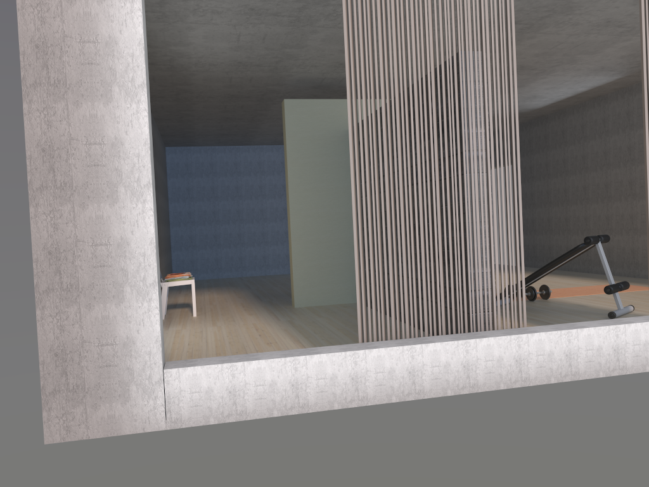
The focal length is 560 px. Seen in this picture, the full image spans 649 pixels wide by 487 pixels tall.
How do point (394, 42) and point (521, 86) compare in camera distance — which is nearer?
point (394, 42)

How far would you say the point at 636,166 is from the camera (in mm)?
8053

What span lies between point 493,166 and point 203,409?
87.3 inches

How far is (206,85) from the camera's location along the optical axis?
6897 mm

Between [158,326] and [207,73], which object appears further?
[207,73]

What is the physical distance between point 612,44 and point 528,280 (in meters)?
2.75

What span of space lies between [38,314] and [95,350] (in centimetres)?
32

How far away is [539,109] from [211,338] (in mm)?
7109

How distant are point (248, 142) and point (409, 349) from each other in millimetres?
8928

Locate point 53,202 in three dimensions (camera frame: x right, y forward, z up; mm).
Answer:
(-1323, 2744, 200)

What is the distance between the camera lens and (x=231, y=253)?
11.8 m

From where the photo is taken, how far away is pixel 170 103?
773 centimetres

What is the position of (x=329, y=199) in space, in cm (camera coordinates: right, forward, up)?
(6, 688, 54)

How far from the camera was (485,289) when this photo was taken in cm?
348

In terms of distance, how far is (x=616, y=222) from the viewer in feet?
27.8

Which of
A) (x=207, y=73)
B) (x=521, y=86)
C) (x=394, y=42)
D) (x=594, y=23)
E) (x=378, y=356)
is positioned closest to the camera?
(x=378, y=356)

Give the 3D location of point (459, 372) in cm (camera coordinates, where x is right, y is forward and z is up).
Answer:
(77, 323, -74)

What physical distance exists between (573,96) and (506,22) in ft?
19.1

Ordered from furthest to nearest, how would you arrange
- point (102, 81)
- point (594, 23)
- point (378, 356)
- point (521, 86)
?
point (521, 86) > point (594, 23) > point (378, 356) > point (102, 81)

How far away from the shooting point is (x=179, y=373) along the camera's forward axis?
2891 mm

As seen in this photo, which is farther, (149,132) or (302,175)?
(302,175)

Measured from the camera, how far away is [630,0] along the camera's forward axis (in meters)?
4.83

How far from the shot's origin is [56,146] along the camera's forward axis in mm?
2742
